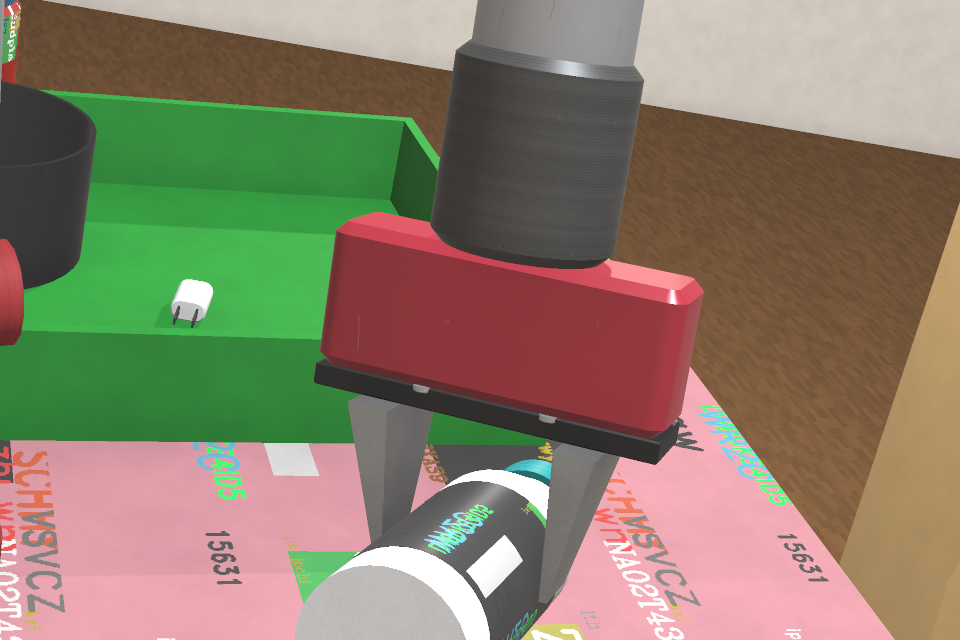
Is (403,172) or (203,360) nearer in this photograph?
(203,360)

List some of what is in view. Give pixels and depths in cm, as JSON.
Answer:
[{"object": "bottle", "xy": [446, 567], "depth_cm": 41.5}]

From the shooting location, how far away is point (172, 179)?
1439mm

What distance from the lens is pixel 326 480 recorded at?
109.2cm

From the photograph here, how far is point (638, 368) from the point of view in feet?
1.414

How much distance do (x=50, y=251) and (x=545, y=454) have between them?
37.6 centimetres

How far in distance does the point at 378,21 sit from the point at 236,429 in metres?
3.781

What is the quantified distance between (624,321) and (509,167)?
0.047 metres

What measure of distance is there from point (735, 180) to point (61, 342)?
3.583 meters

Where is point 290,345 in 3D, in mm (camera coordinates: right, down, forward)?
(-117, 16, 1090)

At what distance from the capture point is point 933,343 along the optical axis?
262.5 centimetres

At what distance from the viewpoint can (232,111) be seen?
142.6 cm

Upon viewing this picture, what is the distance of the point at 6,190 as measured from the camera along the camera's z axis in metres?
1.187

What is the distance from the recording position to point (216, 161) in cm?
144.3

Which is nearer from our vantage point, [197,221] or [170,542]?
[170,542]

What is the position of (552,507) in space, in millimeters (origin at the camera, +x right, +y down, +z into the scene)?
(18, 47, 441)

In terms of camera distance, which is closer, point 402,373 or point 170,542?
point 402,373

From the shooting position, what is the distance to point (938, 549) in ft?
8.497
